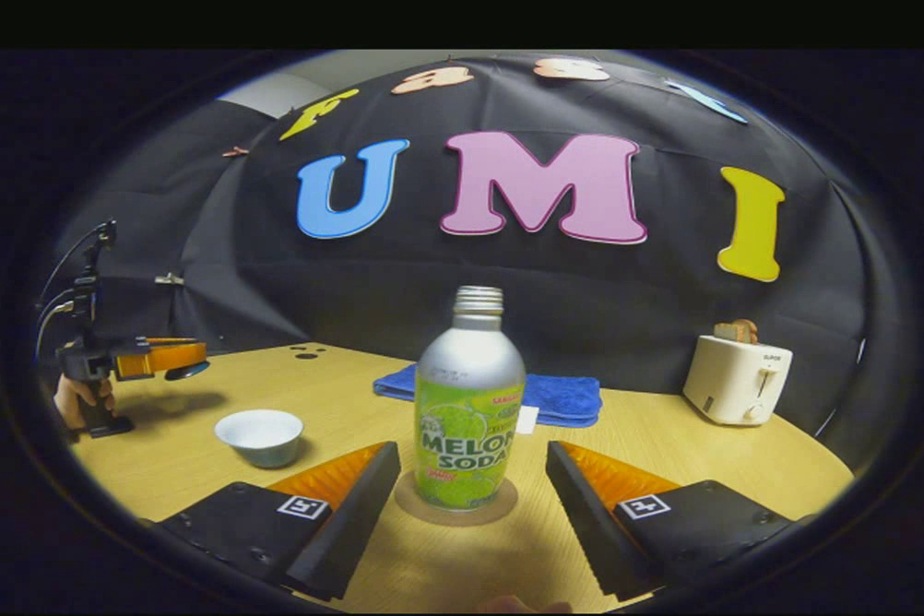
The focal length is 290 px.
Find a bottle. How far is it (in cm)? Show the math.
Pixel: (469, 406)
Endpoints: (415, 392), (521, 404)
Size in pixels = sqrt((521 - 415)^2 + (404 - 392)^2) = 107 px
Physical size: about 5.8 cm
Depth = focal length * physical size / size in pixels = 290 * 5.8 / 107 = 15.7 cm
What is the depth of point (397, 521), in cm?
16.5
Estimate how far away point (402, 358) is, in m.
0.592
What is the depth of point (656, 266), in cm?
40.7
